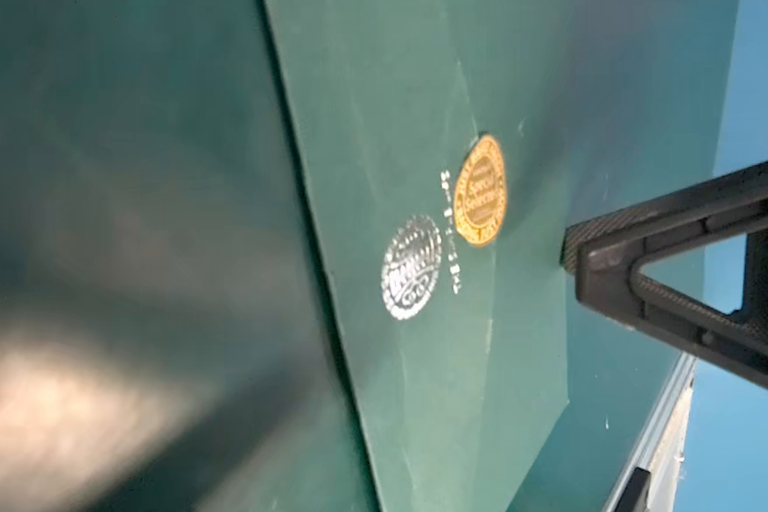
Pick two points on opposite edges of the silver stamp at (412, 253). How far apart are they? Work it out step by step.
Actual size ≈ 2.1 cm
Edge pixels: (403, 319), (418, 215)
Apparent size = √((418 - 403)² + (319 - 215)²) = 105 px
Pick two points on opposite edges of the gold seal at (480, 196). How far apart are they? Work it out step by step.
Actual size ≈ 2.5 cm
Edge pixels: (480, 139), (480, 245)
Apparent size = 245 - 139 = 106 px
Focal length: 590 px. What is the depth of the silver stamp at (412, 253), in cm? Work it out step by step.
Depth = focal length × actual size / apparent size = 590 × 2.1 / 105 = 11.8 cm
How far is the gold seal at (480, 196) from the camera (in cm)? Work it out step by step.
Depth = focal length × actual size / apparent size = 590 × 2.5 / 106 = 13.9 cm
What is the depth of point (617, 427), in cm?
33.0
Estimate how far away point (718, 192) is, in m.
0.151
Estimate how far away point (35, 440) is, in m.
0.067
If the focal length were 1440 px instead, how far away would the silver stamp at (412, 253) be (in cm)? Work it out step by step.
Depth = focal length × actual size / apparent size = 1440 × 2.1 / 105 = 28.8 cm
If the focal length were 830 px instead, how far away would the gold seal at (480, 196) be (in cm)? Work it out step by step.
Depth = focal length × actual size / apparent size = 830 × 2.5 / 106 = 19.6 cm
